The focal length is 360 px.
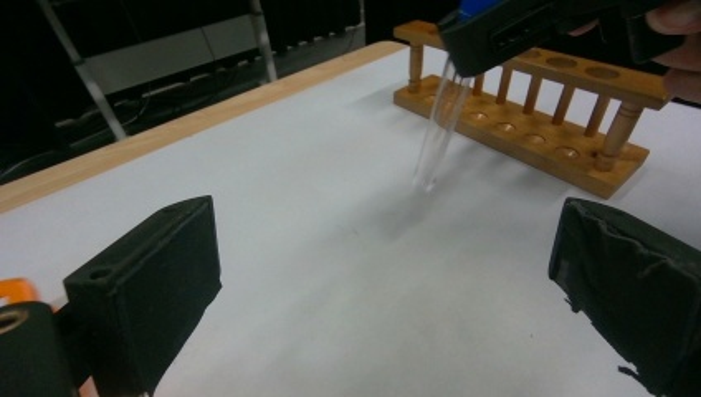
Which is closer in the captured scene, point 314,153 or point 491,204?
point 491,204

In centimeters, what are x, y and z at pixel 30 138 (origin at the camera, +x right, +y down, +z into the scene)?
(-126.3, -24.1, 140.5)

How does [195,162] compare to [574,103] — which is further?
[574,103]

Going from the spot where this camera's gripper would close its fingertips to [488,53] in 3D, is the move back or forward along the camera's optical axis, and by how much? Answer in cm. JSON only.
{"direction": "forward", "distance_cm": 4.3}

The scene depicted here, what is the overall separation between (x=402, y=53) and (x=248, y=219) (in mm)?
373

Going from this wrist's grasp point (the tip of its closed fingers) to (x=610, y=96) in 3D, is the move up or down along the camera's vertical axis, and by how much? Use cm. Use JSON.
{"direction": "up", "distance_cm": 7.9}

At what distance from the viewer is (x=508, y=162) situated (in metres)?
0.324

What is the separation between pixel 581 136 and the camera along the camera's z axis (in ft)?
1.057

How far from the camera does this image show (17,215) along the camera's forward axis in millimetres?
320

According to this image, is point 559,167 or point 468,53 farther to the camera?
point 559,167

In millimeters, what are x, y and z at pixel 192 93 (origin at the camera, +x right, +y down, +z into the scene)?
(-870, -582, 1967)

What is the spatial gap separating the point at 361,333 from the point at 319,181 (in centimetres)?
15.1

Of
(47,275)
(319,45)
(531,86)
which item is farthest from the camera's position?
(319,45)

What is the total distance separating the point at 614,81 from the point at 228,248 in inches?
11.84

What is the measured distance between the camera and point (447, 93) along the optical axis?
172 mm

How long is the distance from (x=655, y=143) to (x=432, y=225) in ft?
0.789

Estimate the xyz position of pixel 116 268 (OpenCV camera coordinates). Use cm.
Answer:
(-3.9, 1.2, 5.9)

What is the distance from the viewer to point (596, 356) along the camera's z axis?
194mm

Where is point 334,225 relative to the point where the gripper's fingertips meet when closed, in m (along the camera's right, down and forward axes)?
(-0.022, 0.013, 0.169)

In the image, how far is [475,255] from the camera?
0.251 meters

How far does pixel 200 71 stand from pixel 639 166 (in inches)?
86.52

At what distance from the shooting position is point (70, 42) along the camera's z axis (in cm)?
127.8

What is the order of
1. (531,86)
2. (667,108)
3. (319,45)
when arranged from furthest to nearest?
(319,45)
(667,108)
(531,86)

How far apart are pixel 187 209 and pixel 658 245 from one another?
93 mm

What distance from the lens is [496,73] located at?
1.518 ft

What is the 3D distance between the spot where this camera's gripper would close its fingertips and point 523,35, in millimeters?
105

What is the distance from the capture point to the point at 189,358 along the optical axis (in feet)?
0.688
